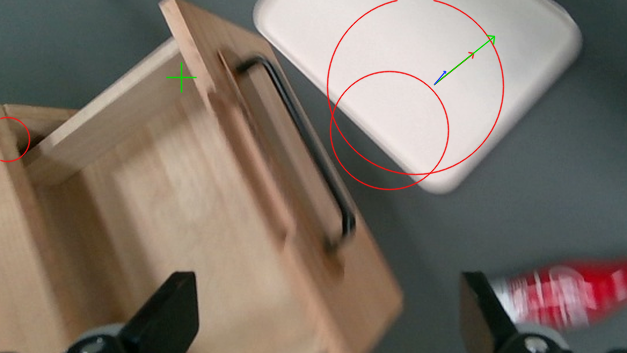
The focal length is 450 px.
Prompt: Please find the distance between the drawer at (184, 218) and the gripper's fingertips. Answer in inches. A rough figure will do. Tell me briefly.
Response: Distance from the claw tips to the drawer at (184, 218) is estimated at 13 in.

